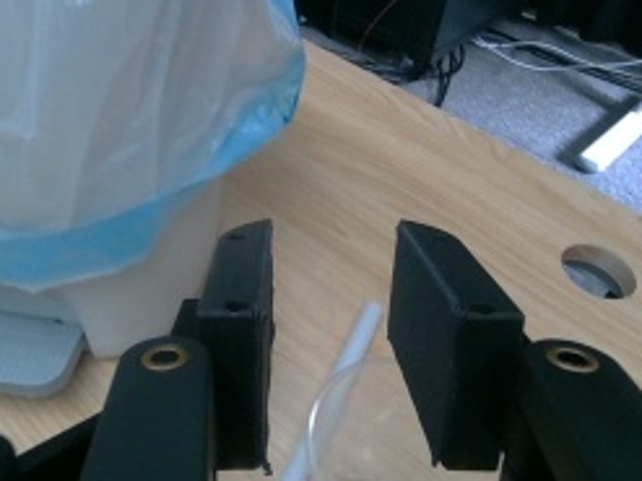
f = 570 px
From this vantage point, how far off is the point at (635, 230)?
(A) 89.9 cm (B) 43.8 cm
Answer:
B
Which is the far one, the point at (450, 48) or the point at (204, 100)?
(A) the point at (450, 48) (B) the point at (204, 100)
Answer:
A
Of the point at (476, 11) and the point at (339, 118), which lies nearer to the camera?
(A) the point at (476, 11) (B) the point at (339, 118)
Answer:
B
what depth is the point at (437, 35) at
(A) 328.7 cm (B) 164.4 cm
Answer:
B
